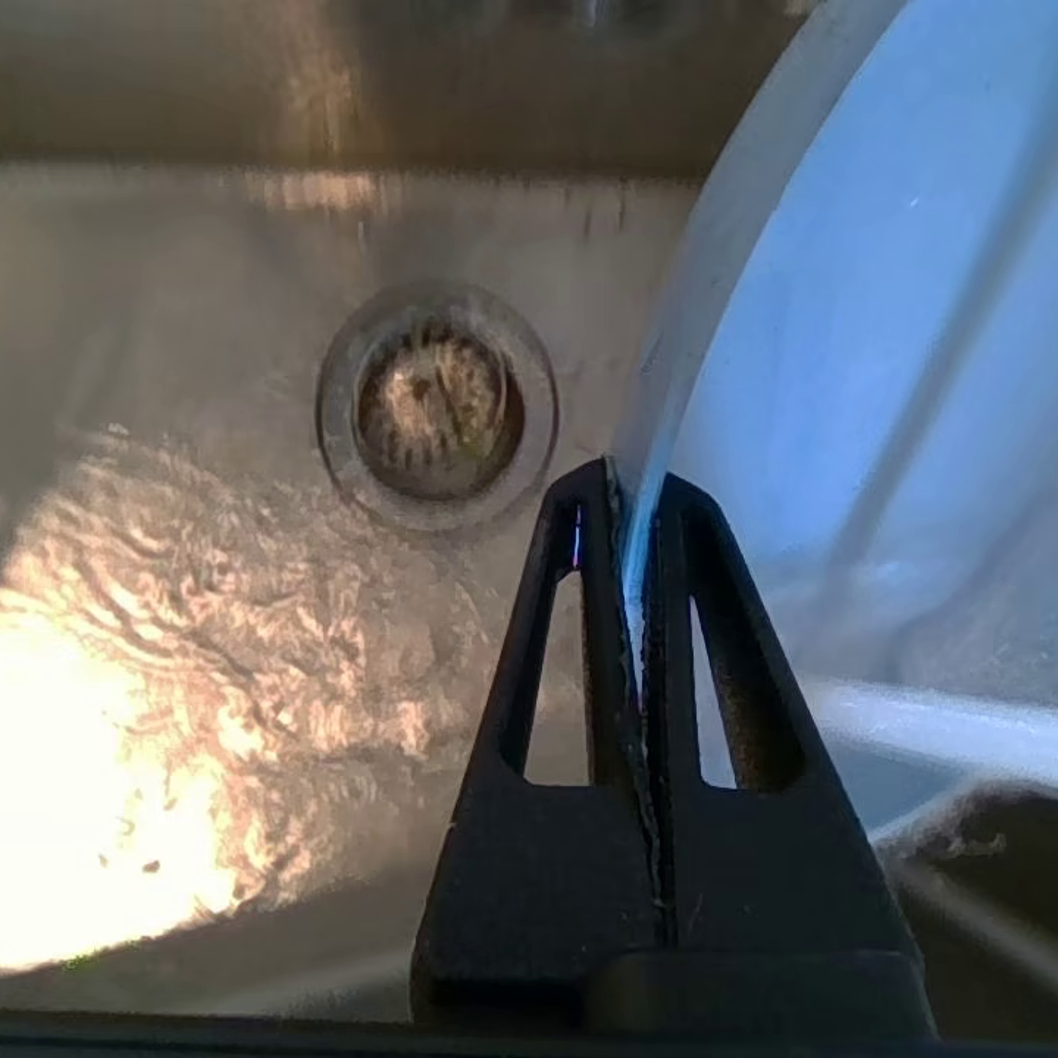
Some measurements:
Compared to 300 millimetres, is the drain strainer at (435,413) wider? No.
